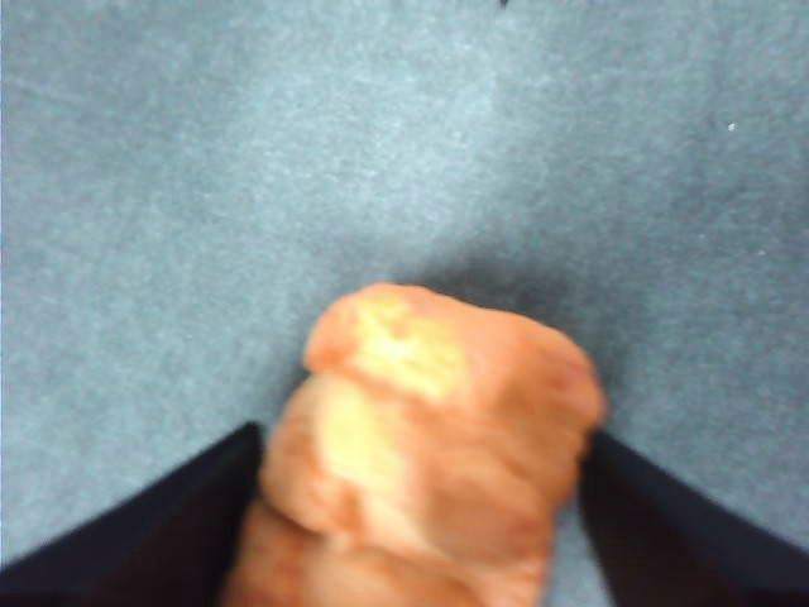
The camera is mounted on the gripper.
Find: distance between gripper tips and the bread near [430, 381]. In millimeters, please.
29
